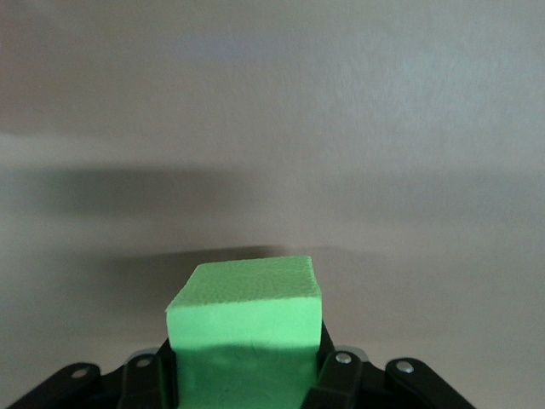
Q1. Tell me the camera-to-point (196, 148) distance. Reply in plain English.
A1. 19.6 cm, roughly.

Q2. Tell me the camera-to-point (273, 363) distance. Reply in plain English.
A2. 11.7 cm, roughly.

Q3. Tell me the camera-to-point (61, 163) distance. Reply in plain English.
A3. 19.5 cm, roughly.

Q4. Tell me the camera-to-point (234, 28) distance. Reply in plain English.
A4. 18.3 cm, roughly.

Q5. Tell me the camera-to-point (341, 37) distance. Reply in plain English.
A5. 18.5 cm, roughly.

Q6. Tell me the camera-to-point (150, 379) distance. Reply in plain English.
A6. 10.0 cm, roughly.

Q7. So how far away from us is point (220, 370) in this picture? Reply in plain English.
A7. Close to 11.6 cm.

